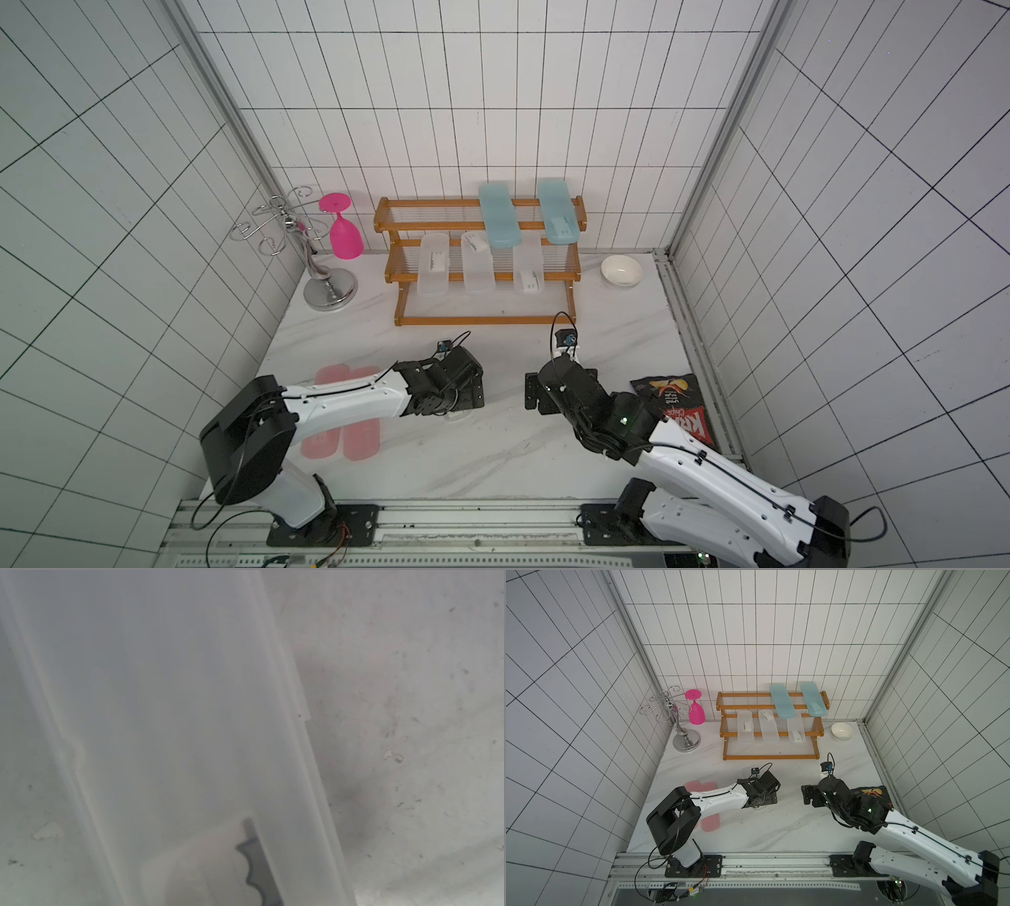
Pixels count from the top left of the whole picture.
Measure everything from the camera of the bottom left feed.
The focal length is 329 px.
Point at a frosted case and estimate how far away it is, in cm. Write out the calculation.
Position in the image: (168, 720)
Edges: (61, 772), (300, 680)
Apparent size = √((300 − 61)² + (772 − 680)²) = 256 px
Physical size ≈ 8.2 cm
Distance = focal length × physical size / apparent size = 329 × 8.2 / 256 = 10.5 cm
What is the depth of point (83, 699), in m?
0.104
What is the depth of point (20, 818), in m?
0.103
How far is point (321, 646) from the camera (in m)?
0.116
